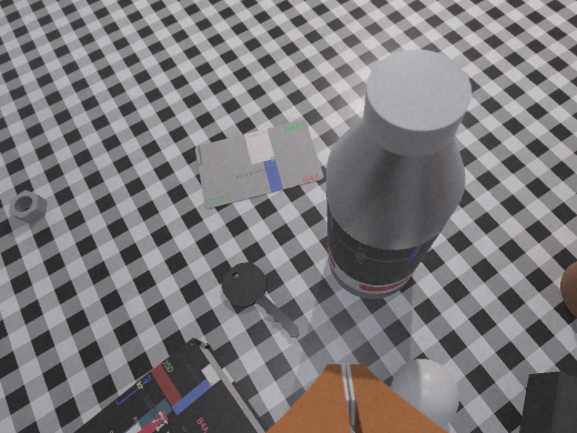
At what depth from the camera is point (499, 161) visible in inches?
10.78

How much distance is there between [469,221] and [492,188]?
0.101 feet

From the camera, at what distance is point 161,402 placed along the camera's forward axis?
20.3cm

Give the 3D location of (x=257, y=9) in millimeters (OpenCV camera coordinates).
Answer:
(-26, -184, 359)

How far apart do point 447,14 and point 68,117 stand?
32.5 cm

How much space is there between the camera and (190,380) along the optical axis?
8.12 inches

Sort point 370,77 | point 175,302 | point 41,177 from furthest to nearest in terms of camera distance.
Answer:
point 41,177 → point 175,302 → point 370,77

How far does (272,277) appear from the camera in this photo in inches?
10.11

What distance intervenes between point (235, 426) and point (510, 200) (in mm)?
220

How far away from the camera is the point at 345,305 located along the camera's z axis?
0.801 feet

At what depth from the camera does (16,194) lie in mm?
303

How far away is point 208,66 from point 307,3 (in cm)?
10.7

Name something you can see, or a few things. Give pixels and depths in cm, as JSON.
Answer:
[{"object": "bottle", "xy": [396, 172], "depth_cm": 12.9}, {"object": "bulb", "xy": [427, 389], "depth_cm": 18.9}, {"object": "nut", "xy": [23, 202], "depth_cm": 29.4}, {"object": "key", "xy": [253, 293], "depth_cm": 25.0}, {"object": "card", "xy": [257, 163], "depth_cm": 29.2}]

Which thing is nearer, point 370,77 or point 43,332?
point 370,77

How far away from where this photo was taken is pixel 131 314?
10.09 inches

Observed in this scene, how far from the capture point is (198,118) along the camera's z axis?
31.6cm

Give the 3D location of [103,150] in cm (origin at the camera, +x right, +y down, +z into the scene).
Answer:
(-14.0, -5.0, 31.2)

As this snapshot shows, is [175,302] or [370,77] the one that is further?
[175,302]
